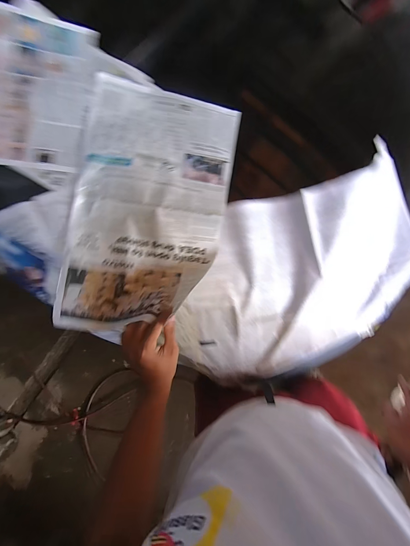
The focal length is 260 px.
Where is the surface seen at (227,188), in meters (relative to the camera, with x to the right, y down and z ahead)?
(0.048, -0.181, 0.548)

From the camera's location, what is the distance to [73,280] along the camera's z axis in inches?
20.62

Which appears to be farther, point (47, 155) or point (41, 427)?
point (41, 427)

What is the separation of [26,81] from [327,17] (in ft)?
5.656

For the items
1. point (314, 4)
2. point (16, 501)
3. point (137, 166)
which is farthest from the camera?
point (314, 4)

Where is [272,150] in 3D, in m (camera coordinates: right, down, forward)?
(0.556, -1.013, 2.116)

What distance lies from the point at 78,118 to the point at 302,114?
178.4 cm

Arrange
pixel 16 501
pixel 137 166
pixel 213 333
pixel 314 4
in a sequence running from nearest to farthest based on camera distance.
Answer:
pixel 137 166 < pixel 213 333 < pixel 16 501 < pixel 314 4

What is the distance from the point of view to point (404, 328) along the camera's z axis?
151.3 centimetres

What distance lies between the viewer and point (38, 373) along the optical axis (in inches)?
54.24

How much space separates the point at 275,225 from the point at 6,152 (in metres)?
0.586

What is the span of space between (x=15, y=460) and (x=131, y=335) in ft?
4.672

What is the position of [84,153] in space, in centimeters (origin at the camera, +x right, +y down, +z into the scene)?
(-25.3, -25.1, 53.9)

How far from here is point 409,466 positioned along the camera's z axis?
45.2 cm

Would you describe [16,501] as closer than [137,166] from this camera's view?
No

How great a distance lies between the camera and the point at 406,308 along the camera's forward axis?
152.7 centimetres

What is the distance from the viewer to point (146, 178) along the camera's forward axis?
525mm

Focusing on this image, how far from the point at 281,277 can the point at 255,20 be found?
6.409 ft

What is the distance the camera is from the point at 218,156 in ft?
1.841

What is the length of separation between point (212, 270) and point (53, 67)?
1.784ft

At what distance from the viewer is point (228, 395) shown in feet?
3.220

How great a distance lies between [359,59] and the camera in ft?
4.631

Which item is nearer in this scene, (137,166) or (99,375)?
(137,166)
